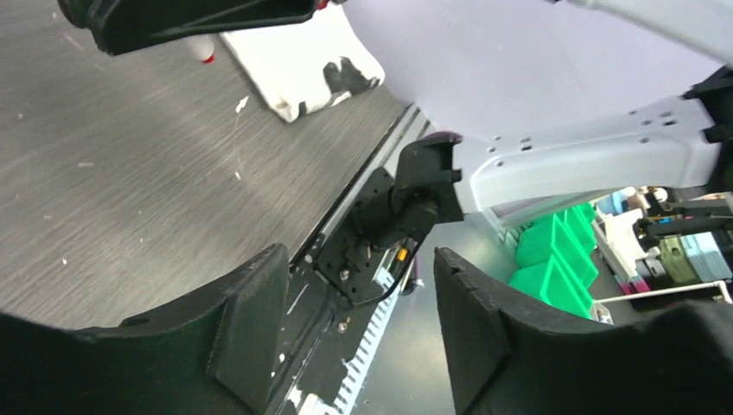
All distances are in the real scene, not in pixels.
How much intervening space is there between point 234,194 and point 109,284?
13.1 centimetres

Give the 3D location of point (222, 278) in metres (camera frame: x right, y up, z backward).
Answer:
(-0.041, -0.020, -0.106)

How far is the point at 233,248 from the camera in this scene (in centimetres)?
34.0

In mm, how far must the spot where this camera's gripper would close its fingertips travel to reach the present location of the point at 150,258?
218

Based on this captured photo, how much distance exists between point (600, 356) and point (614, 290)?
3.77 meters

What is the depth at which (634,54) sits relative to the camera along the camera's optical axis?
508 millimetres

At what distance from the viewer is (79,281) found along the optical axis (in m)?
0.26

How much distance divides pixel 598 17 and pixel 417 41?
10.02 inches

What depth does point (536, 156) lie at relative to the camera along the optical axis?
0.32 m

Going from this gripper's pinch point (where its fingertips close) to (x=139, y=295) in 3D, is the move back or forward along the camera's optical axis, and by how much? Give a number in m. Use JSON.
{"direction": "forward", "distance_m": 0.126}

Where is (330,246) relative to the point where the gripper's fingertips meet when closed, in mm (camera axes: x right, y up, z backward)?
(-36, -23, -260)

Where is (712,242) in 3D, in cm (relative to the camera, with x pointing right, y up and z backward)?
(313.1, -29.5, -333.8)

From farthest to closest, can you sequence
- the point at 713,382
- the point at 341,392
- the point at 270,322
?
the point at 341,392, the point at 270,322, the point at 713,382

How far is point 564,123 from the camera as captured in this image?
0.60m

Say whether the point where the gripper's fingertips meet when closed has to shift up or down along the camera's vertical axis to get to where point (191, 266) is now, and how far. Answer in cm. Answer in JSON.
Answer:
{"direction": "down", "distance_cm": 2.9}

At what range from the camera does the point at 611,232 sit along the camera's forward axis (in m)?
1.17

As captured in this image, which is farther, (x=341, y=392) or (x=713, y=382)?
(x=341, y=392)

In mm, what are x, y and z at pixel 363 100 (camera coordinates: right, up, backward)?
(-4, 167, -572)

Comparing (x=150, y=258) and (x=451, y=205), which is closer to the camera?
(x=150, y=258)

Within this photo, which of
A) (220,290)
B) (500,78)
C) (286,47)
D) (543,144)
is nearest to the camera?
(220,290)

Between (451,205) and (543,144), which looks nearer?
(543,144)

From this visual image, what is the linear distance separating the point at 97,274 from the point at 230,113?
0.663 ft

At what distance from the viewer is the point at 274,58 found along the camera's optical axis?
43.5 cm

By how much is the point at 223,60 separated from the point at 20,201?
0.24m

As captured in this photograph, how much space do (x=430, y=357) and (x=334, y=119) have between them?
33.1 centimetres

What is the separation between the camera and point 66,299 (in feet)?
0.81

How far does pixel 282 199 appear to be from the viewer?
0.40m
